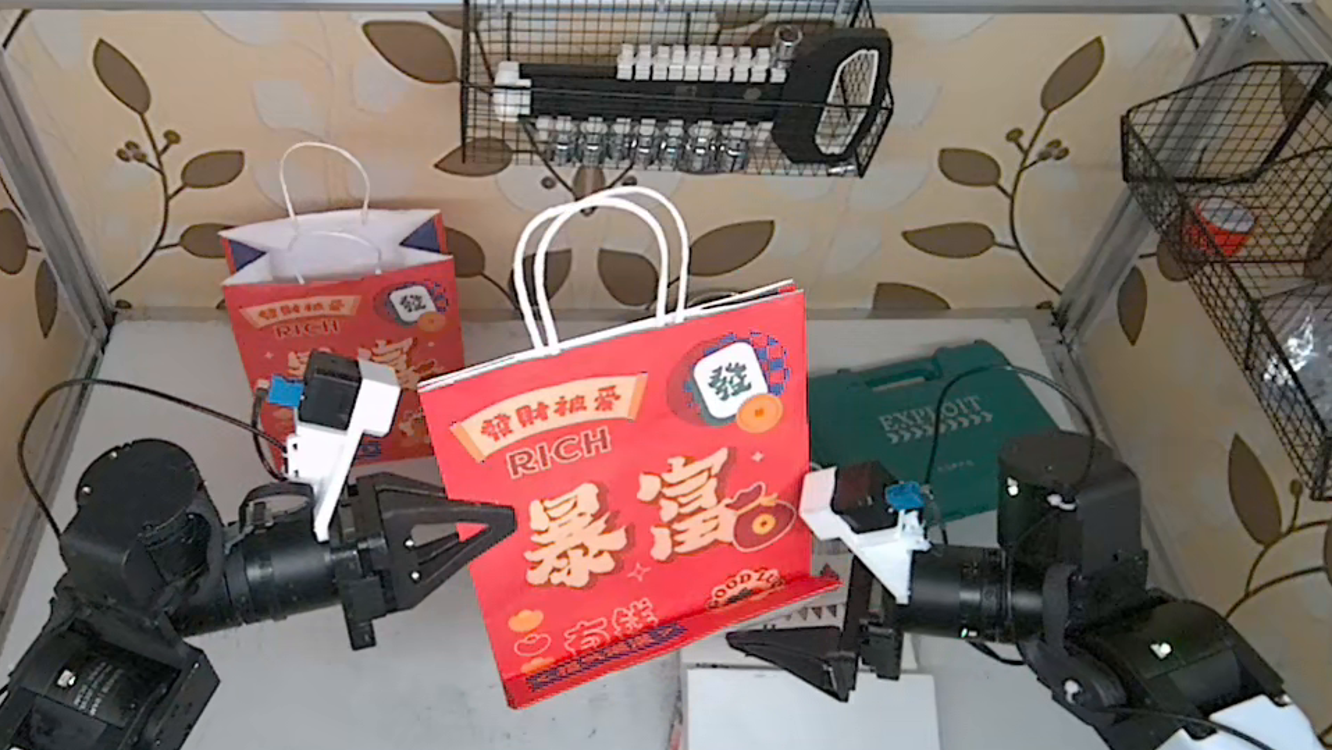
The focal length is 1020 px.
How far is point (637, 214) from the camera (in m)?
0.484
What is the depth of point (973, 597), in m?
0.594
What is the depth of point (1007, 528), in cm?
57.8
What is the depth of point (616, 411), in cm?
55.5
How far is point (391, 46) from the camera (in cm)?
99.4
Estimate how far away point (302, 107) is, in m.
1.046
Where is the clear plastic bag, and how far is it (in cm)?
(1331, 368), 71.3 cm
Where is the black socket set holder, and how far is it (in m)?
(826, 96), 0.853 m
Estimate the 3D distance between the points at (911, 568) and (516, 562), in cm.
23.7
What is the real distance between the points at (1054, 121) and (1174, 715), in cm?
76.0
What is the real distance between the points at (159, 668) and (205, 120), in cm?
72.5
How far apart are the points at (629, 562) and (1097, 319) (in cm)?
90.6
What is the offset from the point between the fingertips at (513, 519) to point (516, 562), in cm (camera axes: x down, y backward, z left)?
2.6, -1.2, -0.2
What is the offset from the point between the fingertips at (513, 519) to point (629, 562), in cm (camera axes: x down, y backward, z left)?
3.0, -3.8, -6.9
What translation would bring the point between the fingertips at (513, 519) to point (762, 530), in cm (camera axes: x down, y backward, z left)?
1.1, -4.5, -15.1
